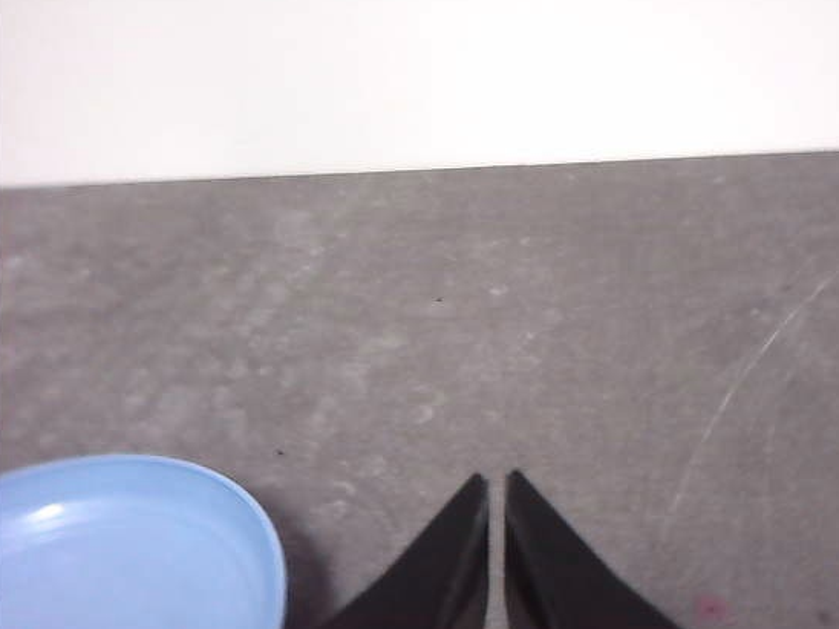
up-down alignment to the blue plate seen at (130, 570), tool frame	Down by 12 centimetres.
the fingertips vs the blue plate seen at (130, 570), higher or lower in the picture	Higher.
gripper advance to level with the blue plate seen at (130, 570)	12 centimetres.
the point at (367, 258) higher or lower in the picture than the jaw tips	Higher.
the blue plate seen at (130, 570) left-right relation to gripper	Left.
